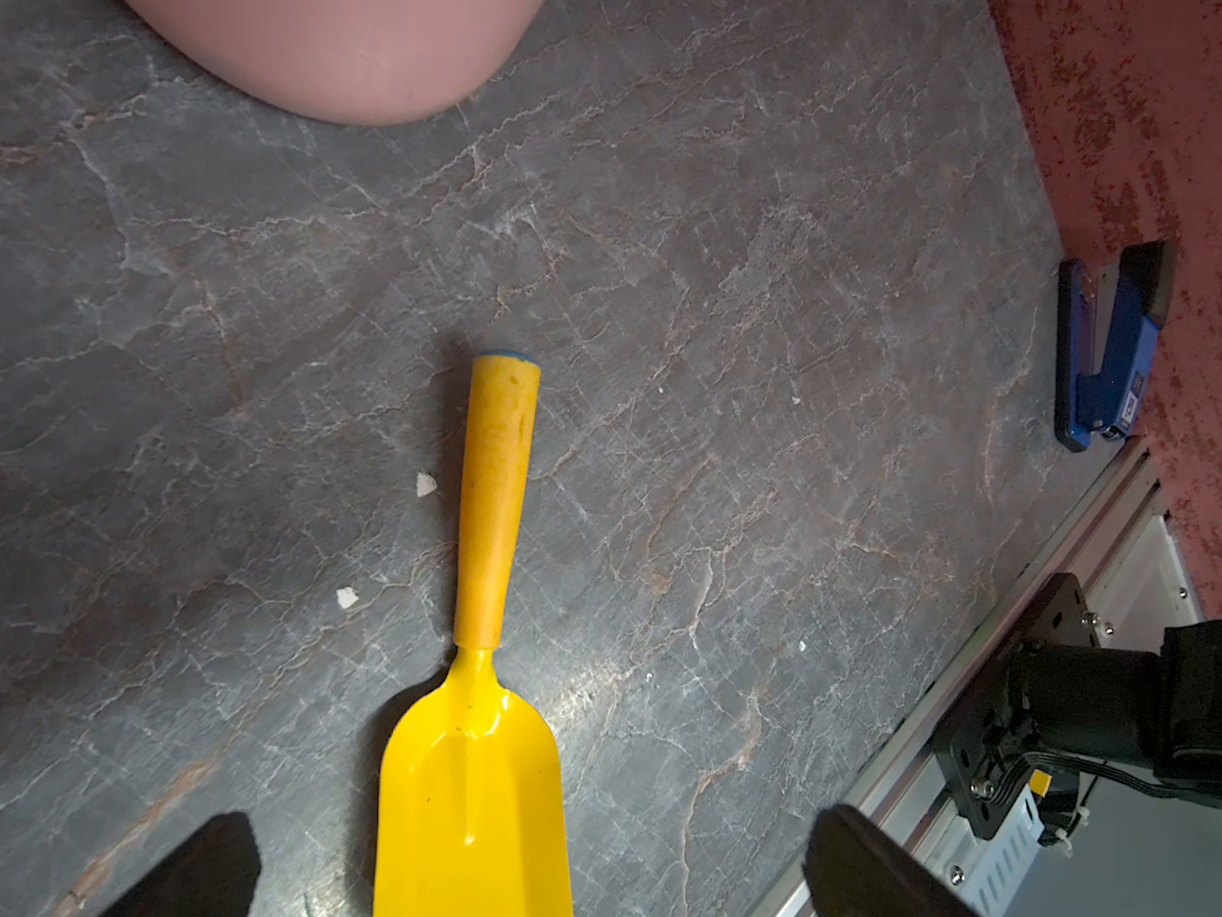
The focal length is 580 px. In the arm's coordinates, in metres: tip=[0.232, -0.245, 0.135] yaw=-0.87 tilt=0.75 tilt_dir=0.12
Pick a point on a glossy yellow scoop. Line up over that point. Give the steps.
Glossy yellow scoop: pixel (473, 894)
Spot straight below the gripper: (371, 706)
Gap right in the image ≈ 0.034 m
Gap up in the image ≈ -0.060 m
Image right, in the arm's axes = (cos(yaw), sin(yaw)) = (cos(-0.87), sin(-0.87)) = (0.645, -0.764)
Image up, in the arm's axes = (-sin(yaw), cos(yaw)) = (0.764, 0.645)
Move = gap right · image right + gap up · image up = 0.034 · (0.645, -0.764) + (-0.060) · (0.764, 0.645) = (-0.024, -0.065) m
Goal = tip + move = (0.232, -0.245) + (-0.024, -0.065) = (0.208, -0.310) m
Length of the move = √((-0.024)² + (-0.065)²) = 0.069 m
Already lined up (within 0.02 m)? 0.069 ≥ 0.02, so no
